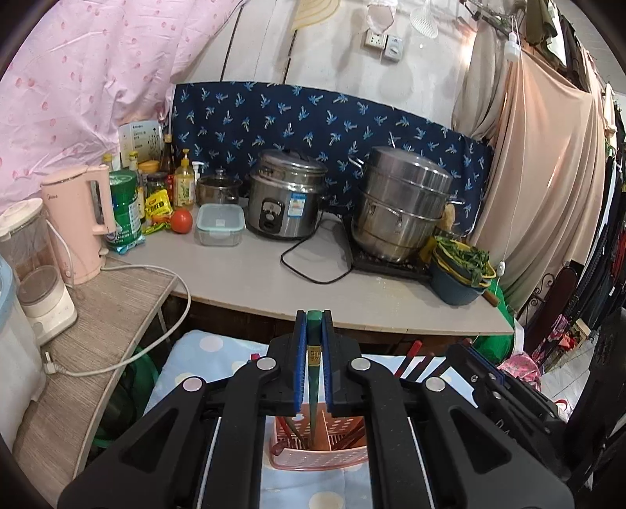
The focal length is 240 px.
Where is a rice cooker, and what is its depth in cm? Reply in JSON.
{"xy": [288, 200], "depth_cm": 69.2}
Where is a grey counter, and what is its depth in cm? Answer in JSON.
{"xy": [274, 282], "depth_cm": 59.0}
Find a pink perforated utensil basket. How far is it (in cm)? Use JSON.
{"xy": [319, 456], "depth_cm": 20.5}
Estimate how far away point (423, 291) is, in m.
0.71
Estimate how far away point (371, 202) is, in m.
0.66
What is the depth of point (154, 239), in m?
0.61
